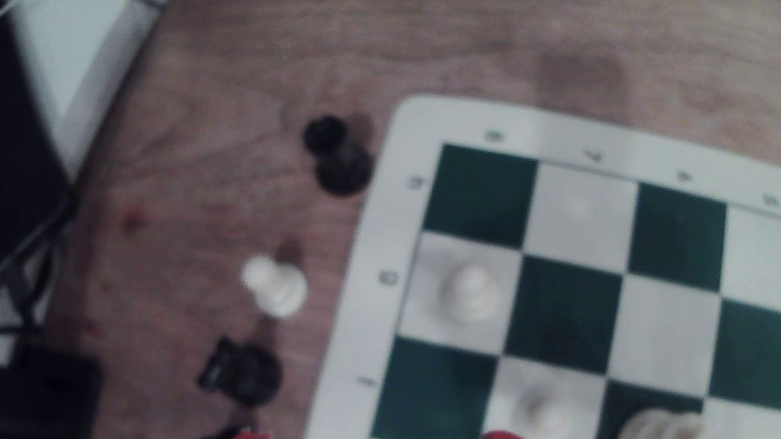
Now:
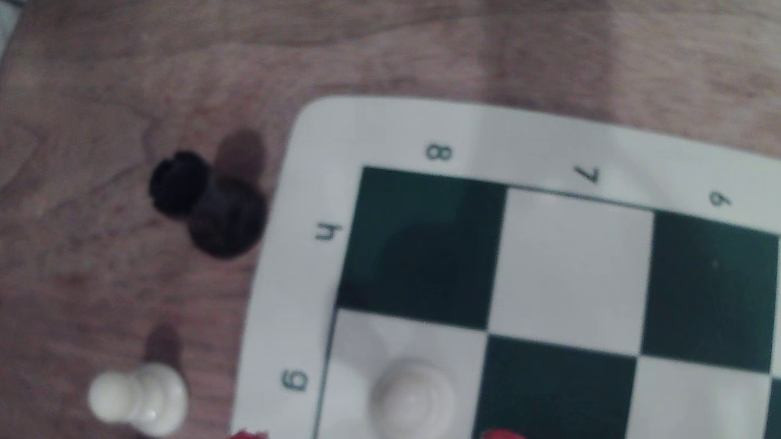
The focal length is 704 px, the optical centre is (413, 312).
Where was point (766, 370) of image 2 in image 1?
[717, 290]
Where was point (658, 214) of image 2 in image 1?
[640, 184]
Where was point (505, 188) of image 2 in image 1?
[537, 162]
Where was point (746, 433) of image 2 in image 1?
[703, 333]
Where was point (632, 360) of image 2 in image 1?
[620, 276]
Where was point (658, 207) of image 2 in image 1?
[641, 180]
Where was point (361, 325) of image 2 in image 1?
[438, 244]
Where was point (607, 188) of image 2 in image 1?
[605, 165]
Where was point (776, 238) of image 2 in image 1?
[725, 205]
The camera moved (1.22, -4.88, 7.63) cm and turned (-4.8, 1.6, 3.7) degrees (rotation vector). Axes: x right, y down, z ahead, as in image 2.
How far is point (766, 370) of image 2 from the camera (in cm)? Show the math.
Same point in image 1: (717, 290)
Lens distortion: too large to triangulate
Estimated depth ≈ 15.8 cm
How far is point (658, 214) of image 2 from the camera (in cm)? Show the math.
Same point in image 1: (640, 184)
Lens distortion: too large to triangulate
Estimated depth ≈ 16.7 cm
